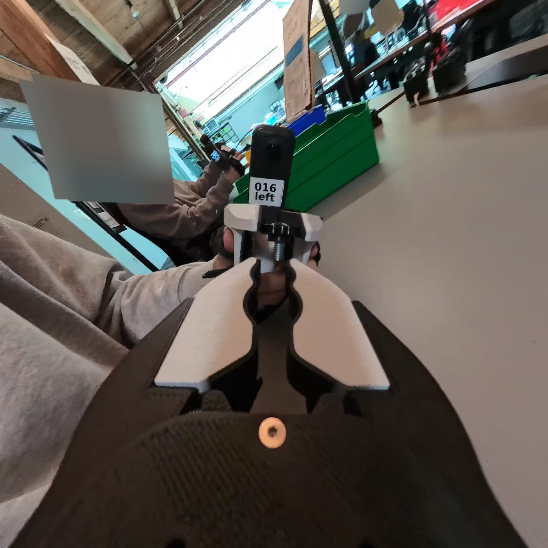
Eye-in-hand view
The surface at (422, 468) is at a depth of 4.6 centimeters.
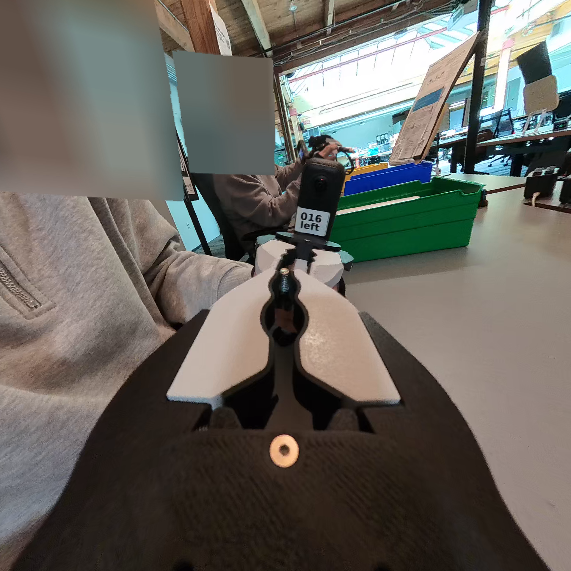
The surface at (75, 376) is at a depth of 19.5 centimeters.
